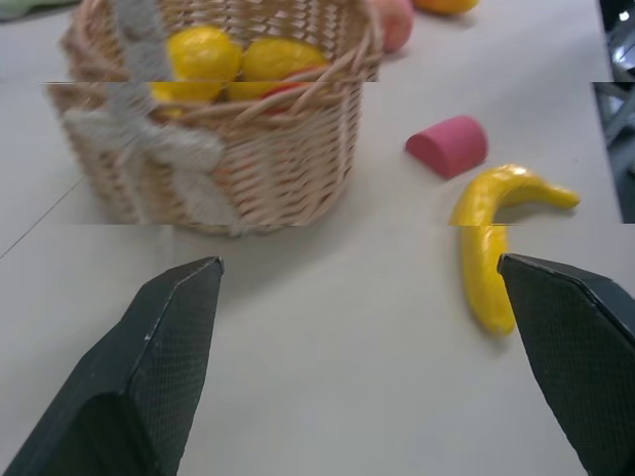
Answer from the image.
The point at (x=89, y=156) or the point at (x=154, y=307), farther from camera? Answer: The point at (x=89, y=156).
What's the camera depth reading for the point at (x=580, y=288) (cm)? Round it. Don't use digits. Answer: Seven centimetres.
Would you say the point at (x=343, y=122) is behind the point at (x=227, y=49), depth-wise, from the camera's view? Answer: No.
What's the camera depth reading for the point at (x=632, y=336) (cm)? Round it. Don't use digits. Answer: Six centimetres.
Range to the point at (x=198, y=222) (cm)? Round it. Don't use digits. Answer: Twenty-four centimetres.
